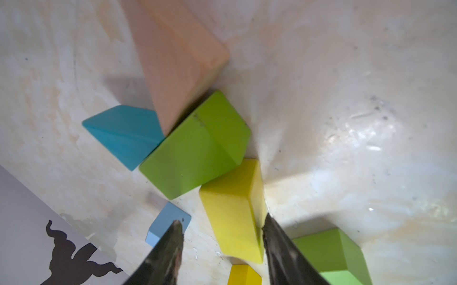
Prompt: A vertical line sweeps across the photo from right to left. Which does it reach last, the light green block at (x=202, y=150) or the blue block at (x=126, y=129)?
A: the light green block B: the blue block
Response: B

Prompt: From the camera's view, which of the two is not the rightmost: the blue block at (x=126, y=129) or the light green block at (x=202, y=150)?
A: the blue block B: the light green block
Response: A

